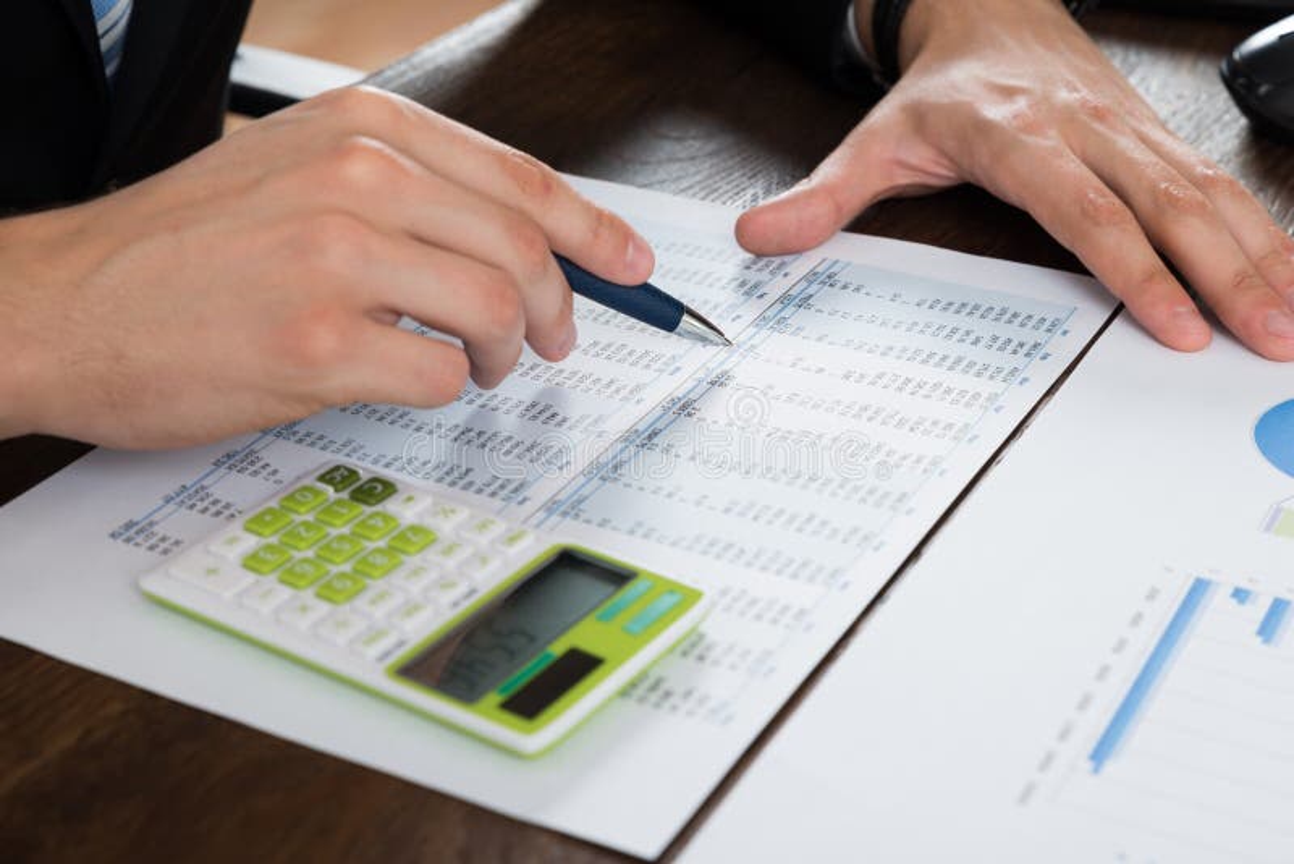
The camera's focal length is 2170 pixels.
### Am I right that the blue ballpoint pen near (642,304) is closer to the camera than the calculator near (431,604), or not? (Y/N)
N

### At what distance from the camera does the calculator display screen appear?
approximately 0.567 metres

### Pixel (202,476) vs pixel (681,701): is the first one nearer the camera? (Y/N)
N

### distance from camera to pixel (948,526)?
approximately 0.614 metres

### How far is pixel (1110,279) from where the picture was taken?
approximately 0.722 metres

